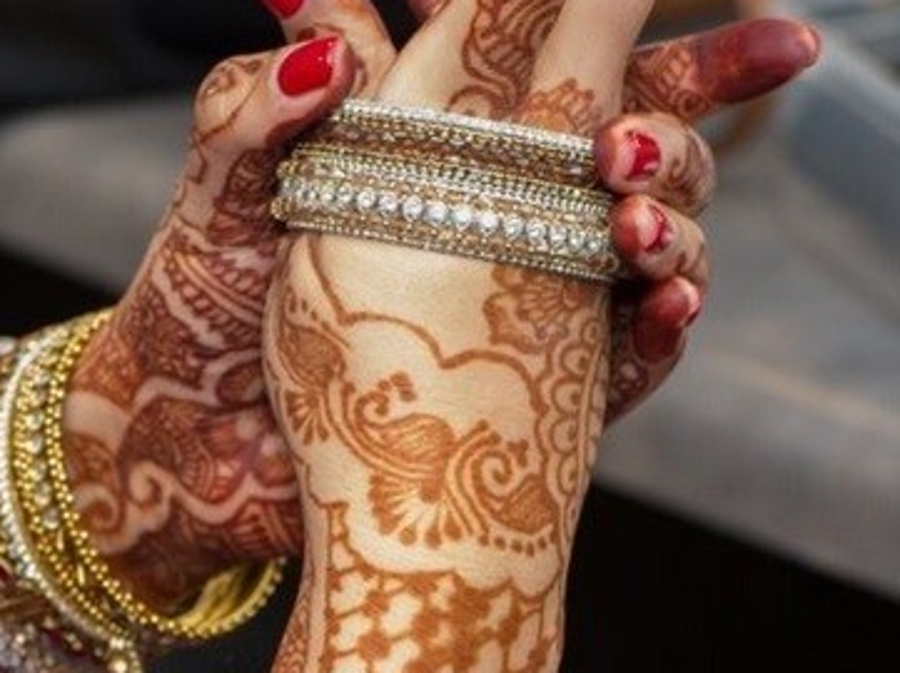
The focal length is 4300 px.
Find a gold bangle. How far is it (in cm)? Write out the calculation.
Pixel: (88, 559)
Endpoints: (38, 377), (198, 641)
Size in pixels = √((198 − 38)² + (641 − 377)²) = 309 px
Physical size ≈ 6.0 cm
Distance from the camera = focal length × physical size ÷ size in pixels = 4300 × 6.0 ÷ 309 = 83.5 cm
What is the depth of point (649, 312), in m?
0.734
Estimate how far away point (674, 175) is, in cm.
71.9
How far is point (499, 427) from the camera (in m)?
0.719
